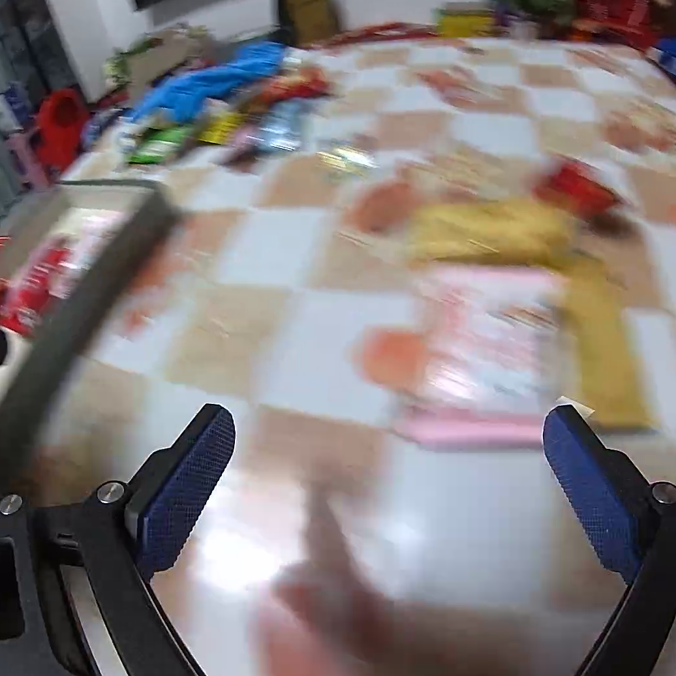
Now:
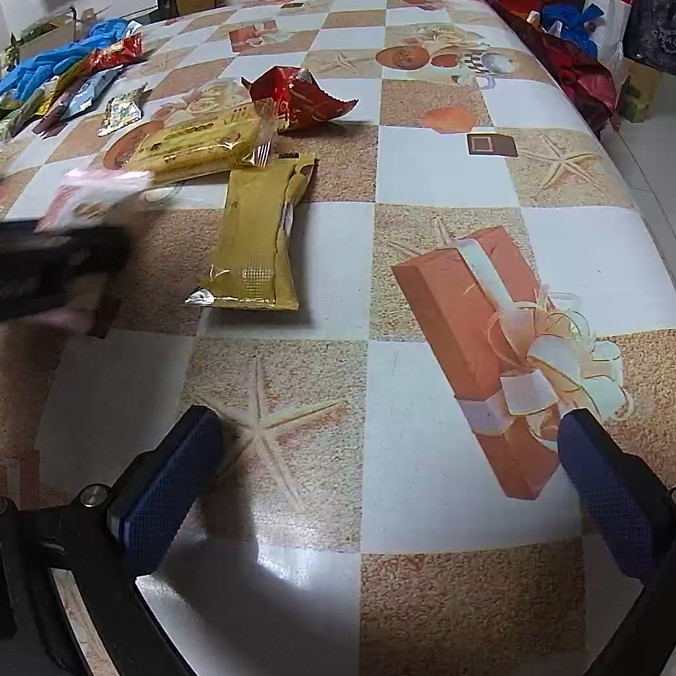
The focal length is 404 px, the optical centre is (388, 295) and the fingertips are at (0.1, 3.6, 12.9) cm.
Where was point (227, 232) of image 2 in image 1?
[590, 348]
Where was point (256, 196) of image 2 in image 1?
[597, 309]
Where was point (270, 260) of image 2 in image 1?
[630, 380]
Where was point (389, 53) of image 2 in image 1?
[609, 130]
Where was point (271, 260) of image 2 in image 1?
[630, 379]
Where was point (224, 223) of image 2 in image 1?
[570, 334]
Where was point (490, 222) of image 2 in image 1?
out of view
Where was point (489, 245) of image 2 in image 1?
out of view
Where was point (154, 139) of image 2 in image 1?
[428, 211]
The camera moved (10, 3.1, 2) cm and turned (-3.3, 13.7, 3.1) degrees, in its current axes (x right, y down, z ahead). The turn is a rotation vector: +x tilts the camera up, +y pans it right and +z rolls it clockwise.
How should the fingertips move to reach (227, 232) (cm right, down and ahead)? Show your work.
Match in image 1: (590, 348)
Lens distortion: too large to triangulate
Estimated depth ≈ 13.6 cm
Right of the camera ≈ -5.8 cm
Down from the camera ≈ -2.3 cm
Offset = (right, down, depth) − fingertips = (-5.8, -2.3, 13.6) − (0.1, 3.6, 12.9) = (-5.9, -5.9, 0.7) cm
Between the fingers? no
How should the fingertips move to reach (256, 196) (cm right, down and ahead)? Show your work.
Match in image 1: (597, 309)
Lens distortion: too large to triangulate
Estimated depth ≈ 14.9 cm
Right of the camera ≈ -5.2 cm
Down from the camera ≈ -3.9 cm
Offset = (right, down, depth) − fingertips = (-5.2, -3.9, 14.9) − (0.1, 3.6, 12.9) = (-5.3, -7.5, 2.0) cm
Between the fingers? no
